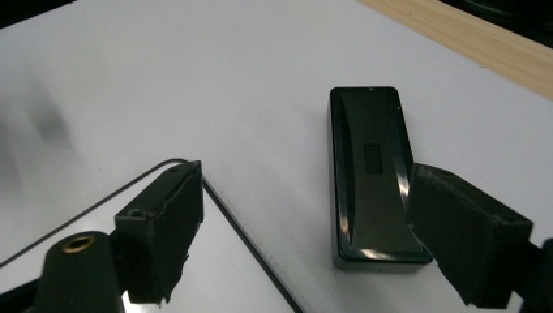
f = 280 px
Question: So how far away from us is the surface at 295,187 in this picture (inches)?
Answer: roughly 8 inches

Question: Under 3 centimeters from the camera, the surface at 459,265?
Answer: no

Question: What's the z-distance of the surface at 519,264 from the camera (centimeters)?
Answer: roughly 6 centimeters

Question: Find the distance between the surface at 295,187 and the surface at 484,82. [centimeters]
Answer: roughly 19 centimeters

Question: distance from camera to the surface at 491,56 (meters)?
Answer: roughly 0.26 meters

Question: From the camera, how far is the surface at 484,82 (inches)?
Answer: roughly 9 inches

